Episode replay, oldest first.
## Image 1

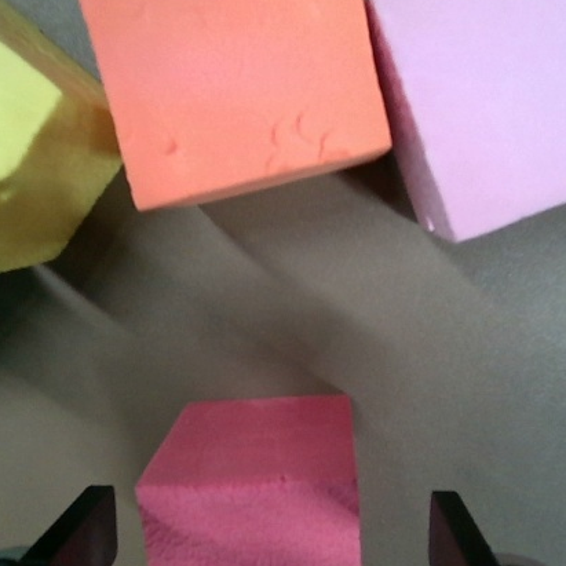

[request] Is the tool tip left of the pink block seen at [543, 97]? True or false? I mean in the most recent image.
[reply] True
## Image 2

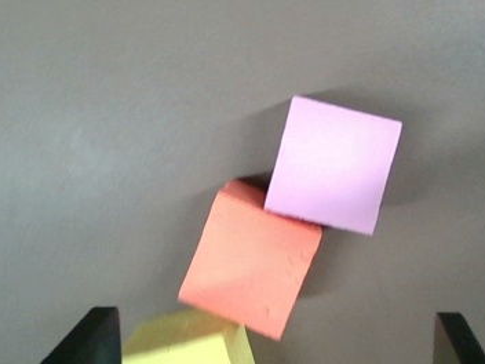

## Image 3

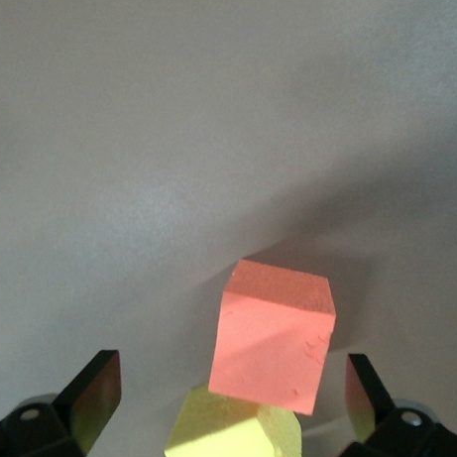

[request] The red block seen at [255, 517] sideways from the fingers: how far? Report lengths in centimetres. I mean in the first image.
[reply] 0.3 left
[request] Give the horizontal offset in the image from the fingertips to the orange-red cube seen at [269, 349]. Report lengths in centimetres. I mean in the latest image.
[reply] 1.6 right
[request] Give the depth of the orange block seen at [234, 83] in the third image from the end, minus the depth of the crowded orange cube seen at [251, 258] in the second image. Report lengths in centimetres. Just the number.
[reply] -16.6
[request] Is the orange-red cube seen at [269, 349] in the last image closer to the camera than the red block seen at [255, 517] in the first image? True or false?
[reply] False
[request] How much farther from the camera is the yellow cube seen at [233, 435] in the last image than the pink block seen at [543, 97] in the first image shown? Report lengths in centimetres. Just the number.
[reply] 10.5
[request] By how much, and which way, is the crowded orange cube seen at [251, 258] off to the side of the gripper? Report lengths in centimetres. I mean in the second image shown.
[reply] 2.2 left
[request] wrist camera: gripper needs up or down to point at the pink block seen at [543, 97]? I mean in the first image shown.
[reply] up
